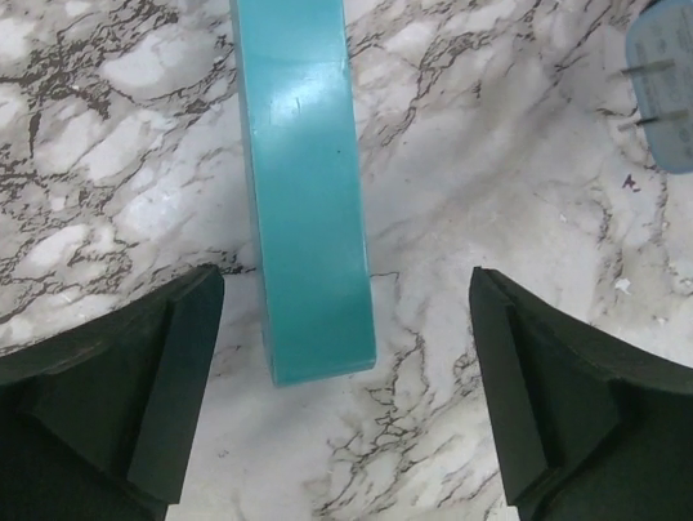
If the plug and the socket strip swapped places, which way would the plug have to move across the image, right or left?
=> left
Does the plug come before or after the image centre in a right-to-left scan?
=> before
